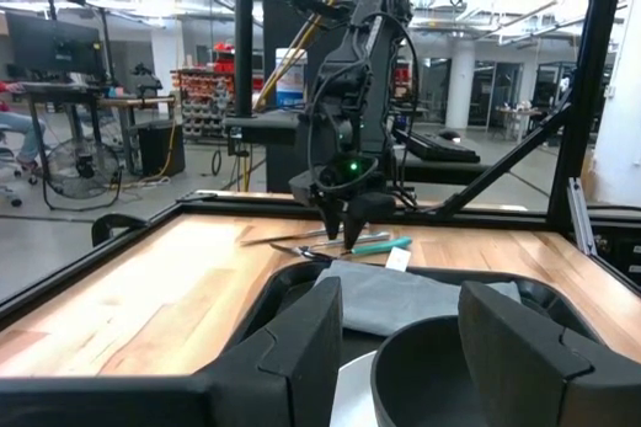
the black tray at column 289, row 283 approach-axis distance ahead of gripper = 37cm.
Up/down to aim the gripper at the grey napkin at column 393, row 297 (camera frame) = Down.
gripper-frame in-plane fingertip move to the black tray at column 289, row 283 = Left by 11cm, down by 20cm.
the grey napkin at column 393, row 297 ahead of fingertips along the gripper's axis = 32cm.
